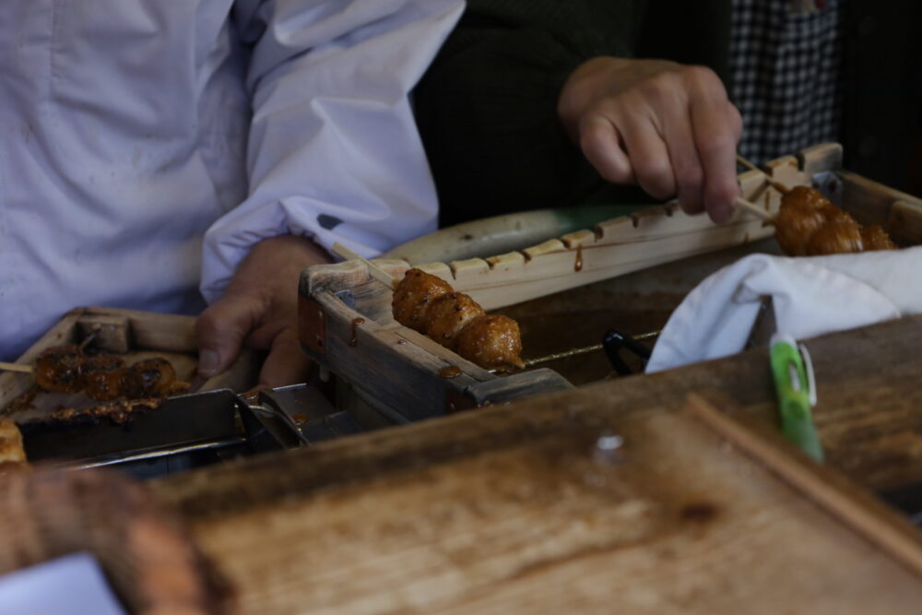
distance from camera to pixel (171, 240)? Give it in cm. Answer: 130.9
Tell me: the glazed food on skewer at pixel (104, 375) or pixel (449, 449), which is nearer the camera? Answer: pixel (449, 449)
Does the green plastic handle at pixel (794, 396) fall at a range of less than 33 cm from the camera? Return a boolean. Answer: False
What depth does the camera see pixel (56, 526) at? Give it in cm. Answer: 63.2
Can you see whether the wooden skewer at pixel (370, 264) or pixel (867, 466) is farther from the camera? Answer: wooden skewer at pixel (370, 264)
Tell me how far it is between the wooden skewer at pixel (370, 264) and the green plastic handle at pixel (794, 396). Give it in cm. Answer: 36.2
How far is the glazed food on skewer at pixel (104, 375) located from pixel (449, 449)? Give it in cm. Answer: 50.7
